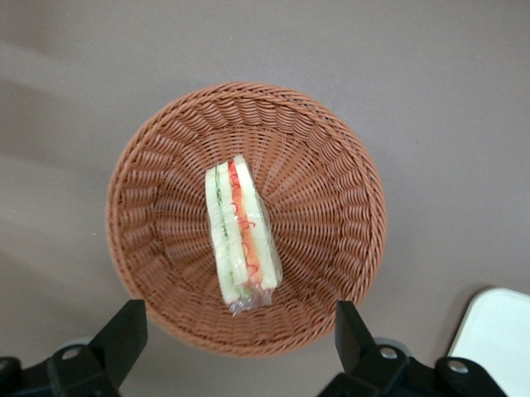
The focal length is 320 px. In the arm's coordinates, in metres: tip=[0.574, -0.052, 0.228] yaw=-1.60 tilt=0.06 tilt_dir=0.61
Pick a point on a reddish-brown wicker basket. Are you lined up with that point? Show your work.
Reddish-brown wicker basket: pixel (313, 171)
Spot straight below the gripper: (257, 247)
Error right in the image ≈ 0.059 m
Error up in the image ≈ 0.062 m
Image right, in the arm's axes = (cos(yaw), sin(yaw)) = (cos(-1.60), sin(-1.60)) = (-0.029, -1.000)
Image up, in the arm's axes = (-sin(yaw), cos(yaw)) = (1.000, -0.029)
Move = error right × image right + error up × image up = 0.059 × (-0.029, -1.000) + 0.062 × (1.000, -0.029) = (0.060, -0.061) m
Target = tip + move = (0.574, -0.052) + (0.060, -0.061) = (0.634, -0.113) m
Length of the move = √(0.060² + (-0.061)²) = 0.086 m
Lined up (within 0.02 m)? 0.086 ≥ 0.02, so no
